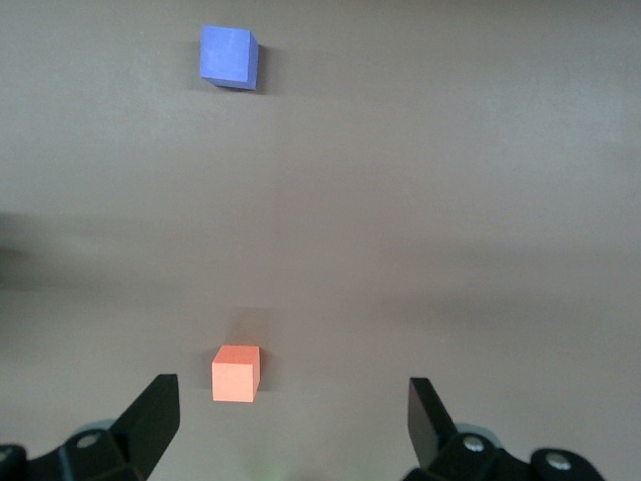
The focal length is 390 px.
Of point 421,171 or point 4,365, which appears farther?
point 4,365

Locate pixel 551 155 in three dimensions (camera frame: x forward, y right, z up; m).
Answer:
(0.559, 0.334, 0.123)

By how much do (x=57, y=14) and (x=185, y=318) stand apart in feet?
1.51

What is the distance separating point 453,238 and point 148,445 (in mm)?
533

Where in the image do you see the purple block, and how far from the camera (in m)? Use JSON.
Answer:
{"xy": [229, 57], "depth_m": 0.483}

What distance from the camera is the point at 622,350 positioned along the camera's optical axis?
621 mm

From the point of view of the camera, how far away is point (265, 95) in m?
0.55

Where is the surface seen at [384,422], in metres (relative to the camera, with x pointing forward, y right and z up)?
(0.655, 0.109, -0.308)

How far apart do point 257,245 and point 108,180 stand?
0.24 metres

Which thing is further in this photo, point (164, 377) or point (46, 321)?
point (46, 321)

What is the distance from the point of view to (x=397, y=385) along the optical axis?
0.64 meters

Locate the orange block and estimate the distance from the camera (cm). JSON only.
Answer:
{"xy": [235, 373], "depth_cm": 57.7}

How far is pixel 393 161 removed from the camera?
1.850 feet

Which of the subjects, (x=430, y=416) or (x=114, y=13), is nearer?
(x=430, y=416)

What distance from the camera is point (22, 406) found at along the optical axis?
655 mm

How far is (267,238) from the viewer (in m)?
0.59

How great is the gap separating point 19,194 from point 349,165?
491mm

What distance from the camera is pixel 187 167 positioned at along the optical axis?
0.57 m

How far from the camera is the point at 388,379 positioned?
0.64m
